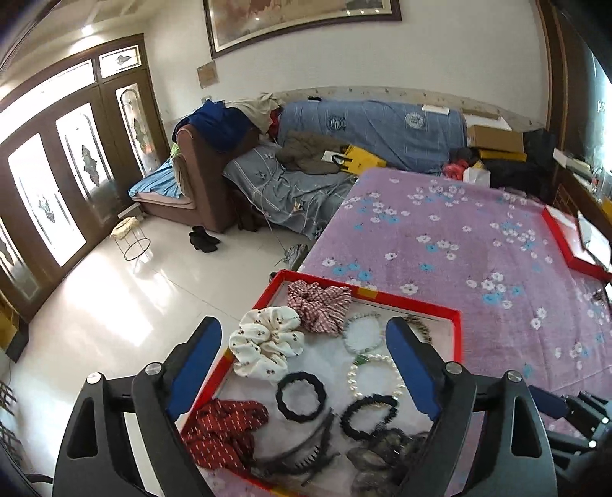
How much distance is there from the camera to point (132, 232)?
1.928 meters

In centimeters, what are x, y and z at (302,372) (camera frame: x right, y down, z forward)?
(-0.2, 12.7, 23.2)

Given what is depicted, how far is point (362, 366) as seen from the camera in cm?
24.6

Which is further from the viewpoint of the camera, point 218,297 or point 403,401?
point 218,297

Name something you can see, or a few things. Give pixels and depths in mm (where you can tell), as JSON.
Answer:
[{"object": "purple flowered cloth", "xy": [459, 236], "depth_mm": 405}, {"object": "shallow red box", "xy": [457, 333], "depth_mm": 245}, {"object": "dark red scrunchie", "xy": [222, 430], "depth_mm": 164}, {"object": "white scrunchie", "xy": [268, 346], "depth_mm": 248}, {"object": "plaid scrunchie", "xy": [319, 303], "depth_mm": 283}, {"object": "pale bead bracelet", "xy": [363, 332]}]

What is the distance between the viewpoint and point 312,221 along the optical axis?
1393 millimetres

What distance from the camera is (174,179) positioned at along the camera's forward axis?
1985 mm

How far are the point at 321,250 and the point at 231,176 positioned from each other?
4.530 feet

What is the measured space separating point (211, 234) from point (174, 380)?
1982 mm

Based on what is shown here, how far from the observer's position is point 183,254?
5.819ft

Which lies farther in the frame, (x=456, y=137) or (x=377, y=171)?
(x=456, y=137)

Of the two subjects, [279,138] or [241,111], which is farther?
[279,138]

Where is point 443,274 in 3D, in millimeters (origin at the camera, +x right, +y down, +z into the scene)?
(231, 32, 342)

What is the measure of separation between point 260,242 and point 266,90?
1.491 meters

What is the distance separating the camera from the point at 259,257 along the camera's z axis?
5.304ft

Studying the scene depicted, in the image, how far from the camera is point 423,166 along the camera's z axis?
4.387 ft

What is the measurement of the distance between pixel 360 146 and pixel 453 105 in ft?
2.713

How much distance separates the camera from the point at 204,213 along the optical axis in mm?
1747
